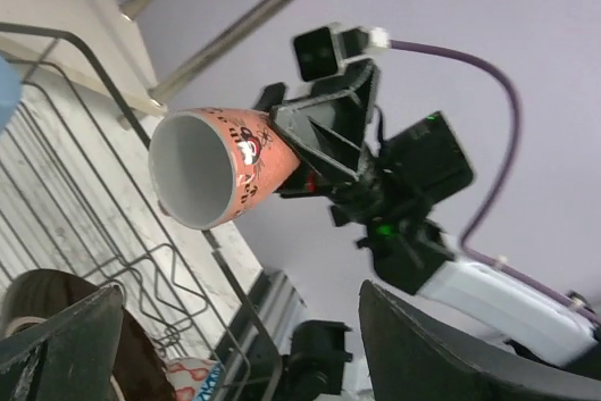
If the left and right halves of the photo were swapped, would the salmon-pink mug end up in the left half? Answer: no
Which half of the photo would you search to find the salmon-pink mug, right or left? Answer: left
